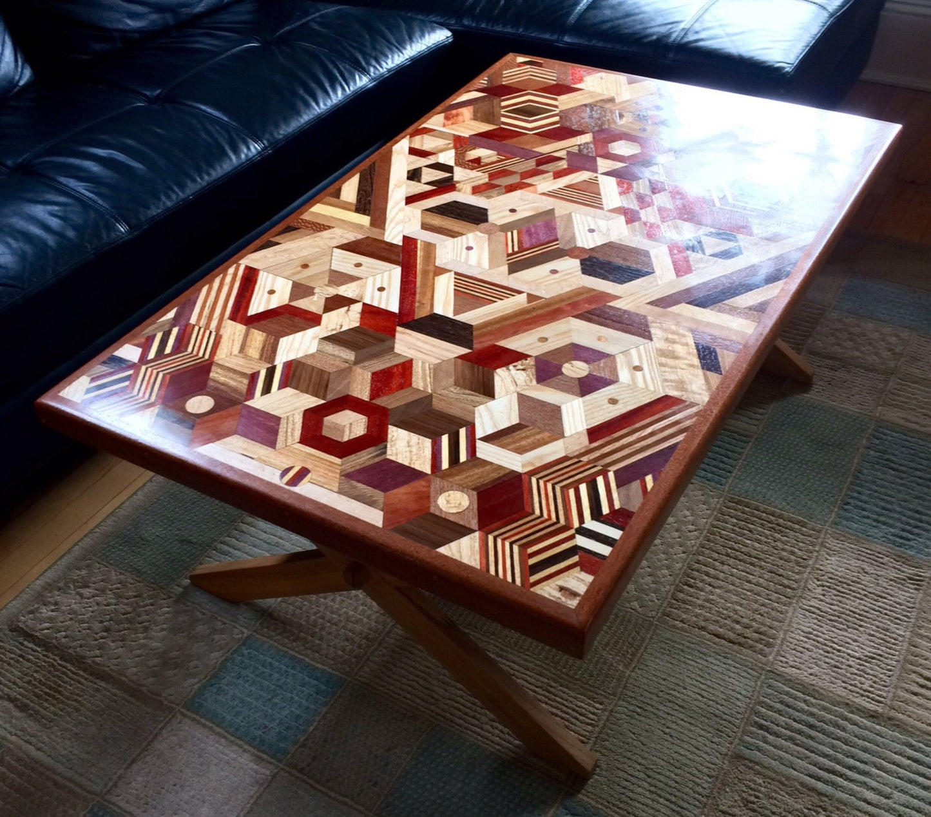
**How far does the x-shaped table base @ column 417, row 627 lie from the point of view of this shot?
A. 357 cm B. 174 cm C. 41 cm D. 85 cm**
B

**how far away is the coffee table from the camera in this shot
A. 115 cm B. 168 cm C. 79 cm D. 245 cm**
B

